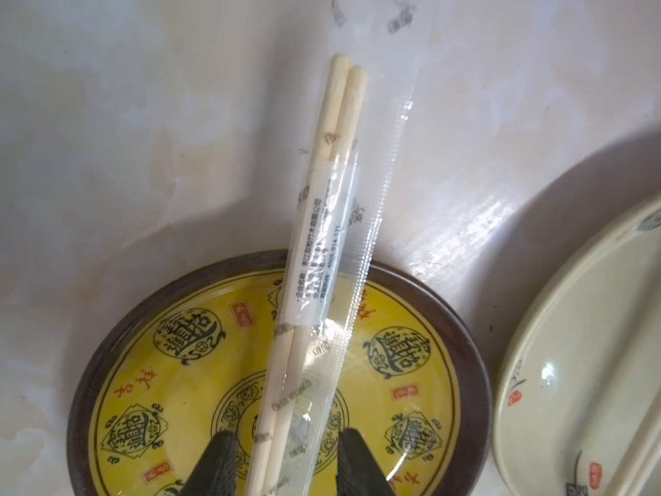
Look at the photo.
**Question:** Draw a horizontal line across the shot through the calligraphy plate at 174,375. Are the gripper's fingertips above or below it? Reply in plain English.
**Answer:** The gripper's fingertips appear below the calligraphy plate at 174,375 in the shot.

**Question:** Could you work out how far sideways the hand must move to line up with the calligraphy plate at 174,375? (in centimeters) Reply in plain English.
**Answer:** 3.9 cm to the left, approximately.

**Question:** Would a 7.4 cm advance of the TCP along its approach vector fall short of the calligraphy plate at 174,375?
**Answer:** Nope

